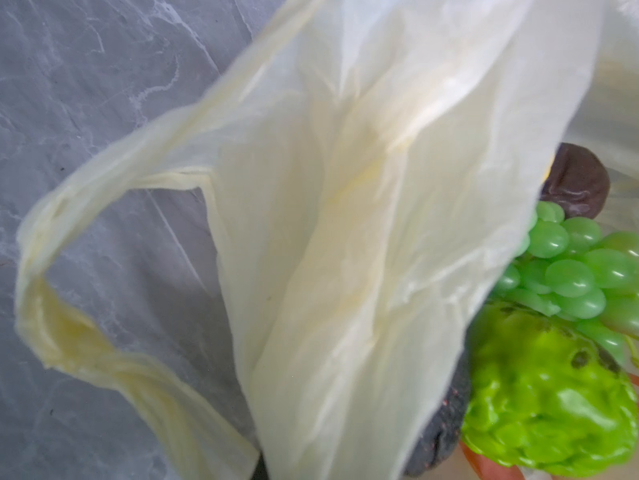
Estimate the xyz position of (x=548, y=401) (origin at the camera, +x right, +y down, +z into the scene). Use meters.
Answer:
(0.085, 0.057, 0.106)

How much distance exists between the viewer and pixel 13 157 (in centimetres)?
11.5

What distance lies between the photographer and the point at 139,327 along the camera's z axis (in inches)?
4.55

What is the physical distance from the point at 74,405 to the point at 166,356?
36 mm

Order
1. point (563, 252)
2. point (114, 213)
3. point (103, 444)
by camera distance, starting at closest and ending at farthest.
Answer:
point (103, 444), point (114, 213), point (563, 252)

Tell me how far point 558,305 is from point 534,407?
6.5 centimetres

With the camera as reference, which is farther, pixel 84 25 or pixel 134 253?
pixel 84 25

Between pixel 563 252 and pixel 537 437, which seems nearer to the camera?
pixel 537 437

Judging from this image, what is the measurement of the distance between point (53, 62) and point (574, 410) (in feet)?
0.908

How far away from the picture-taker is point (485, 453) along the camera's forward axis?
0.121 m

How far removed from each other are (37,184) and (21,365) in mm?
74

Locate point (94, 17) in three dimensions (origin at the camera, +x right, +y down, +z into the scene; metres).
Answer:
(-0.131, -0.121, 0.148)

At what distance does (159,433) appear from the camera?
0.350 feet

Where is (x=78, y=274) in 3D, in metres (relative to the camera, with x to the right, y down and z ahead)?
(-0.108, 0.015, 0.112)

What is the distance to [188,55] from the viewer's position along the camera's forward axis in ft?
0.533

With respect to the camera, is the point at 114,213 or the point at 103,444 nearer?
the point at 103,444

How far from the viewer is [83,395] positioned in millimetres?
102

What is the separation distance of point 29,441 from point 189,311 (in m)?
0.069

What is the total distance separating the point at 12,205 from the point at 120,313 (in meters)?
0.066

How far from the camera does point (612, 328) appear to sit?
0.143 metres

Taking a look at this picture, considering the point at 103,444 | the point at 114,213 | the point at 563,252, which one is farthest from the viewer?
the point at 563,252

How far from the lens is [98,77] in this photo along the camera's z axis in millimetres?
139

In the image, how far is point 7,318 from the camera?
100 mm
